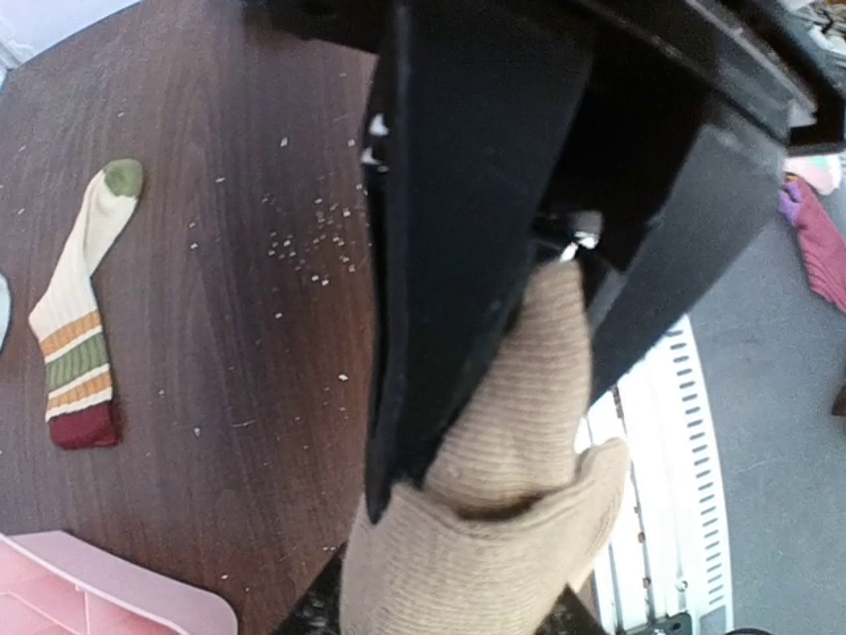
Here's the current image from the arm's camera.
Operator: For the tan ribbed sock at (473, 554) to reach the striped sock at (66, 323), which depth direction relative to the camera is needed: farther or closer?
Robot: farther
Operator: Lateral avoidance of the striped sock at (66, 323): which direction should the gripper move?
Robot: right
Operator: Which vertical image direction should the gripper follow to keep its distance from the tan ribbed sock at (473, 554)?
Robot: down
